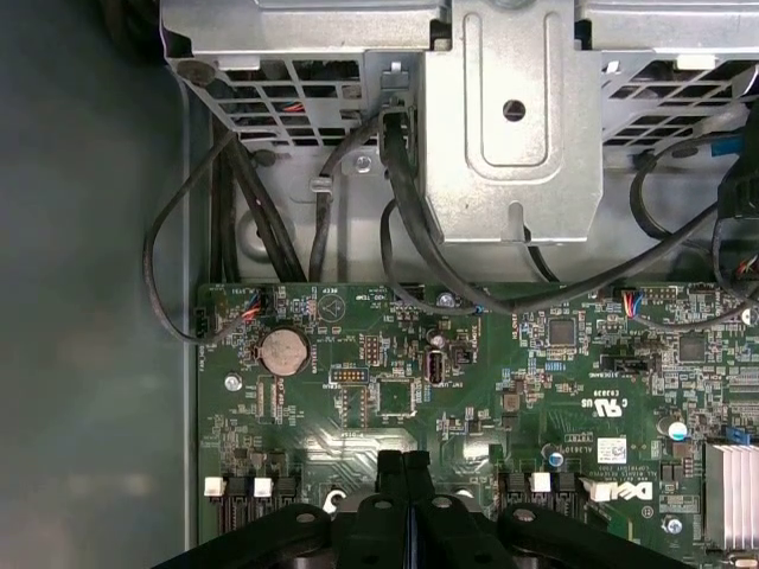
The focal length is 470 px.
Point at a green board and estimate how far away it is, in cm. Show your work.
Position in the image: (571, 384)
Endpoints: (198, 405), (750, 433)
Span in pixels = √((750 - 198)² + (433 - 405)²) = 553 px
Real span ≈ 23.8 cm
Distance = focal length × real span / span in pixels = 470 × 23.8 / 553 = 20.2 cm
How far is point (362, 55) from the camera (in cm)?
13.2
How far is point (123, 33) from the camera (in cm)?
14.3
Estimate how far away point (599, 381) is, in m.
0.208
